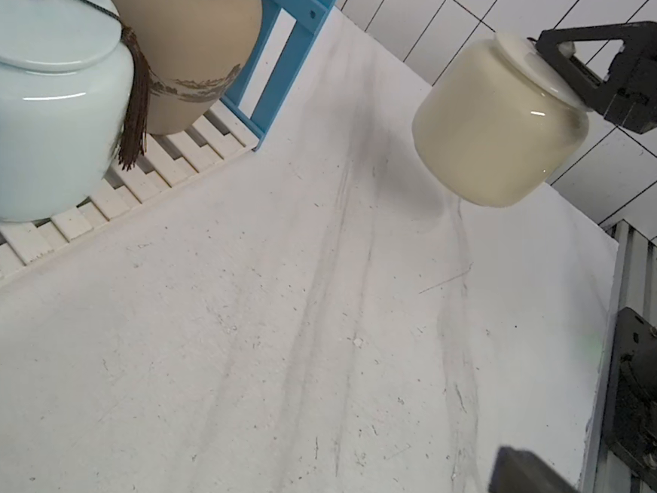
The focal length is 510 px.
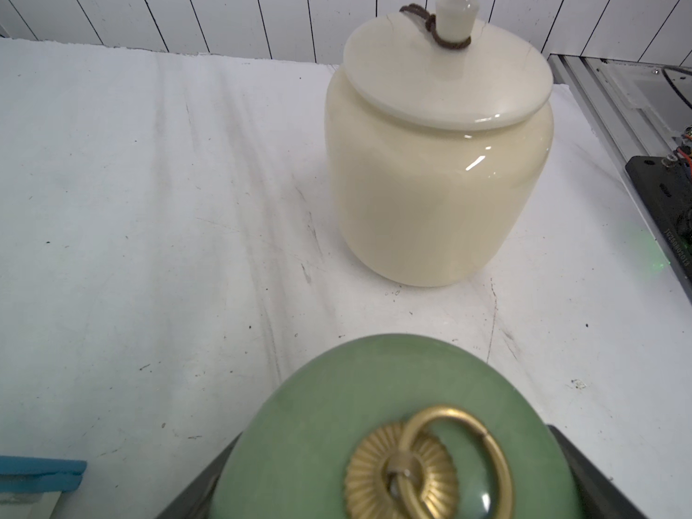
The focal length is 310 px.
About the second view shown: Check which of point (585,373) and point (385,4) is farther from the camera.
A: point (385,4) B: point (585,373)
A
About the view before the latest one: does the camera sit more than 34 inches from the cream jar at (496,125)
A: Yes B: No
B
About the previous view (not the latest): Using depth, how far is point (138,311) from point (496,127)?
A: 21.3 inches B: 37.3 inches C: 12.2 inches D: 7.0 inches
C
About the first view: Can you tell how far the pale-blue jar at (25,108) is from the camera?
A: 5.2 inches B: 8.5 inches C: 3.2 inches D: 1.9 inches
B
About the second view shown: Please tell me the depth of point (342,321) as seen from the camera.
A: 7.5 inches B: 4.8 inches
A
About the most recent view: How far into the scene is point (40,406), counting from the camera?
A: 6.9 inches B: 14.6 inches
A
